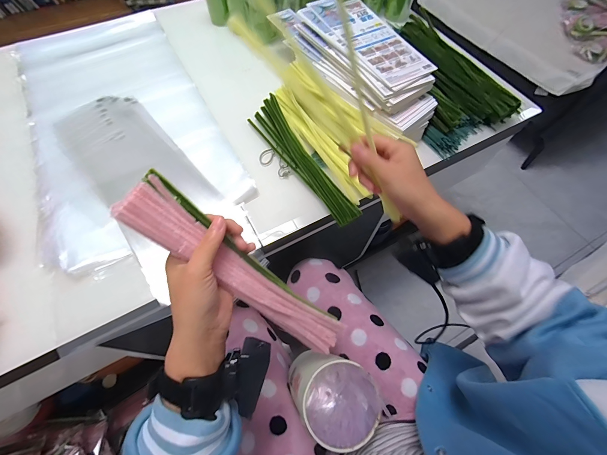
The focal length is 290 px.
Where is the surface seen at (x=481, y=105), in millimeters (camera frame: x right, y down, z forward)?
(363, -249, 585)

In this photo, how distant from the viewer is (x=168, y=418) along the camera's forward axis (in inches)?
9.63

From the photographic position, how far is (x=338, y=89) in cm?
56.3

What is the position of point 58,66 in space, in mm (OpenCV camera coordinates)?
(-537, -354, 631)

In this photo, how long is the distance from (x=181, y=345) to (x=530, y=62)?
1.433 meters

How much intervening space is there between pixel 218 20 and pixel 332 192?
0.612 metres

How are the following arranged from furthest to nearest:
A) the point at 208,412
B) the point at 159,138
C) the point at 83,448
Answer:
the point at 83,448, the point at 159,138, the point at 208,412

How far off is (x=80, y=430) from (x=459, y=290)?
0.879 meters

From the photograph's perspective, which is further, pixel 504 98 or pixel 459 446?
pixel 504 98

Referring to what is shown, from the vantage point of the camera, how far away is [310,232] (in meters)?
0.476

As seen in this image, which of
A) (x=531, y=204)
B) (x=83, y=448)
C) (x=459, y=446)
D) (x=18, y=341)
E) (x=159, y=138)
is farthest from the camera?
(x=531, y=204)

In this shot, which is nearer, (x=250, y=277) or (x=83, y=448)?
(x=250, y=277)

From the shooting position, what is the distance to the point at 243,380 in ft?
0.932

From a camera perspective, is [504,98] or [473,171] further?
[473,171]

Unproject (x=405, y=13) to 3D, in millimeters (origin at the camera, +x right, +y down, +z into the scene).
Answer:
(273, -575, 772)

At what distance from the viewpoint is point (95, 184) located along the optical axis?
0.476 metres

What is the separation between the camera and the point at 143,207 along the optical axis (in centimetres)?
23.7

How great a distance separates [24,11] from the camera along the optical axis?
1736 millimetres

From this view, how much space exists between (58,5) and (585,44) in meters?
2.718

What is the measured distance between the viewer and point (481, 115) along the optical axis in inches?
23.30

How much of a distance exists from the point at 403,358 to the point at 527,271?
23.5 centimetres

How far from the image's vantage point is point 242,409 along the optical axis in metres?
0.291

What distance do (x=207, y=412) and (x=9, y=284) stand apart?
40.1 cm
